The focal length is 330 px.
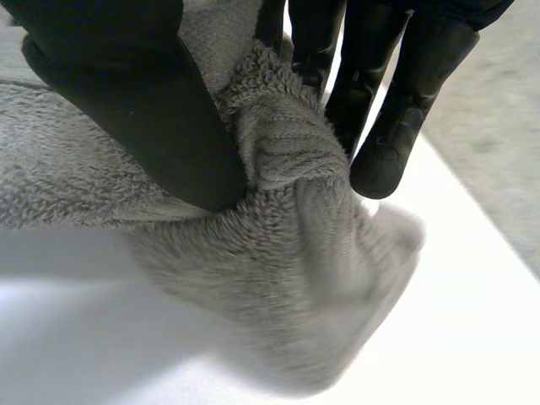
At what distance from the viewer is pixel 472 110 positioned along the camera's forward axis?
594 millimetres

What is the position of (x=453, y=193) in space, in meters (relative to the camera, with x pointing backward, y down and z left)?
(-0.588, -0.011, -0.332)

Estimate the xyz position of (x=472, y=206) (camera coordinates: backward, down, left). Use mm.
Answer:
(-593, 12, -369)

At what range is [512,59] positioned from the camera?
0.546 m

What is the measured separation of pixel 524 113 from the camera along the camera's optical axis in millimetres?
546

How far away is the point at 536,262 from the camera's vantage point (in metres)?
0.563

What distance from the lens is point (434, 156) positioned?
2.063ft

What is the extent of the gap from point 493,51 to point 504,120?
0.392 ft

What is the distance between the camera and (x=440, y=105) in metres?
0.627

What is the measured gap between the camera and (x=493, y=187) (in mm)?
589

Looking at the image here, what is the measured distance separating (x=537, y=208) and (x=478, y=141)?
0.146 metres

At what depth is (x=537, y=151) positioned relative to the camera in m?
0.542

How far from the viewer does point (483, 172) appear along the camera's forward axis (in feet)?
1.958

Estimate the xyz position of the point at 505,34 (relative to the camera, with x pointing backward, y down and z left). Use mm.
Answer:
(-548, -276, -397)
